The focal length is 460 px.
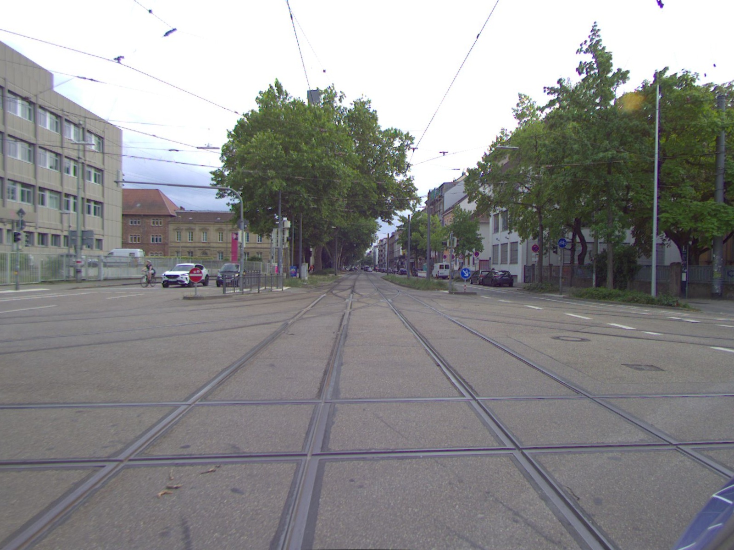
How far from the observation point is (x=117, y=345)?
7882 millimetres

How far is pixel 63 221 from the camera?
190 feet

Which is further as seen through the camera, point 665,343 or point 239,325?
point 239,325

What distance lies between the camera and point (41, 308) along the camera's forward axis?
538 inches

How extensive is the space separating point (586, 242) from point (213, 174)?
31533 millimetres

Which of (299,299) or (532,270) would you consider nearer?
(299,299)

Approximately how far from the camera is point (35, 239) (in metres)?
52.9

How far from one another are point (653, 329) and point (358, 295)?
1312 cm

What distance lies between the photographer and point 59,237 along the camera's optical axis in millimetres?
57438

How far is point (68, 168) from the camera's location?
59.3 meters

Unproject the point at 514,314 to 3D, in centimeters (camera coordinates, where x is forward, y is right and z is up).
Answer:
(1426, 459, -118)

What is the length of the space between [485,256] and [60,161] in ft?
188

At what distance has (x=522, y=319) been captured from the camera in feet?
42.4

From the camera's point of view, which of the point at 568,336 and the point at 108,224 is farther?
the point at 108,224

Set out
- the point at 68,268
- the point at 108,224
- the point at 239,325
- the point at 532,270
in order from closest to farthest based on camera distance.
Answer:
the point at 239,325, the point at 68,268, the point at 532,270, the point at 108,224

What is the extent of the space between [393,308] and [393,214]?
135 feet

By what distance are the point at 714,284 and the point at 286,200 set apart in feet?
93.2

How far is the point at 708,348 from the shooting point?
342 inches

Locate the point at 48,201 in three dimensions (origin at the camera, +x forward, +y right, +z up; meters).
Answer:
(55.40, -39.16, 8.69)

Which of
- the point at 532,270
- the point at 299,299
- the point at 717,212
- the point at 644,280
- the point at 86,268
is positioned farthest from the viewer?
the point at 532,270

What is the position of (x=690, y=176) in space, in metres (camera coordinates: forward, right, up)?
(28.14, 19.85, 5.81)

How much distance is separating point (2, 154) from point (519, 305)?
5557 centimetres

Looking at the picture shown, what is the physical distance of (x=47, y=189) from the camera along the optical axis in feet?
181
